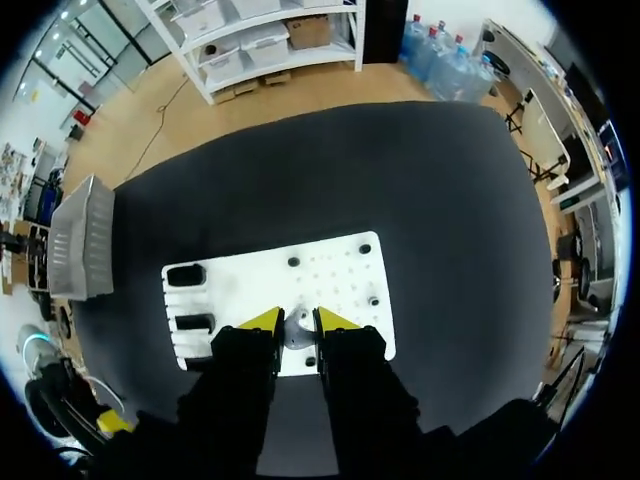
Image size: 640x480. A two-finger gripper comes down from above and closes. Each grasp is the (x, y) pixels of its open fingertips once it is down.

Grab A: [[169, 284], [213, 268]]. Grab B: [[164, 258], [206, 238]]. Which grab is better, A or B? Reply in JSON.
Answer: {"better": "A", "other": "misses"}

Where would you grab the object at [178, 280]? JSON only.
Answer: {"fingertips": [[187, 258], [191, 294]]}

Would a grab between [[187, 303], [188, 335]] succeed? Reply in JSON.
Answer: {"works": true}

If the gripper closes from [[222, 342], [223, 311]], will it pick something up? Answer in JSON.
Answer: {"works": false, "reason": "misses"}

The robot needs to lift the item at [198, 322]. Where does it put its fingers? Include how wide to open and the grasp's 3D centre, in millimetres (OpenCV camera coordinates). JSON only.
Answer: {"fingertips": [[197, 303], [198, 337]], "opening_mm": 47, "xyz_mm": [-140, 113, 229]}

